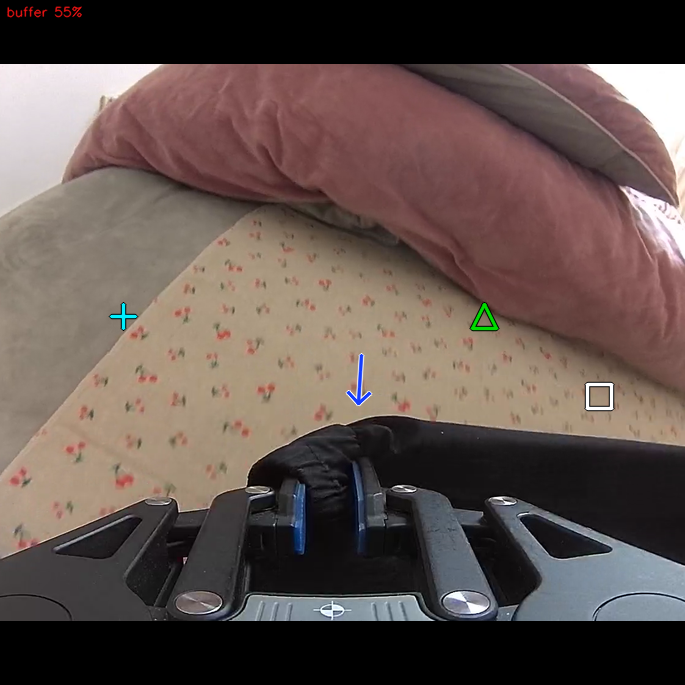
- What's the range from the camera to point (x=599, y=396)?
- From the lens, point (x=599, y=396) is about 44.9 centimeters away.
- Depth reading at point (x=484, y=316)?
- The distance from the camera to point (x=484, y=316) is 48.6 centimeters.
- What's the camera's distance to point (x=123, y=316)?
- The scene depth at point (x=123, y=316) is 33.3 centimeters.
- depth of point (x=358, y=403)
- In camera coordinates, point (x=358, y=403) has a depth of 34.7 centimeters.
